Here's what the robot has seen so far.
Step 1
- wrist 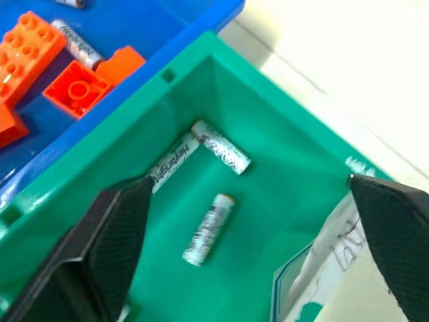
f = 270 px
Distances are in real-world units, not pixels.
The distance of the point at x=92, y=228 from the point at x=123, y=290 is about 2.1 cm.
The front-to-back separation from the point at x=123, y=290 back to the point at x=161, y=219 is 11.0 cm.
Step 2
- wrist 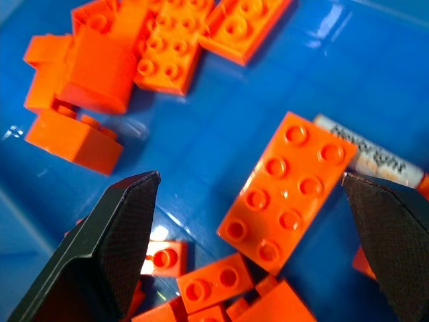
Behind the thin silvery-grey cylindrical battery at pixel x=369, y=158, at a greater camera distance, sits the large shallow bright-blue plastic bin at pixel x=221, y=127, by 3.0 cm.
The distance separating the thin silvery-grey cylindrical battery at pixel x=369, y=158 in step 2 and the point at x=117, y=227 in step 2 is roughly 10.2 cm.
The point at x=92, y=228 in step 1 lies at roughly 6.1 cm from the camera.
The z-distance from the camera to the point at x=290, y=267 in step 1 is 12.5 cm.
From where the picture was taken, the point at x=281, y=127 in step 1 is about 14.0 cm away.
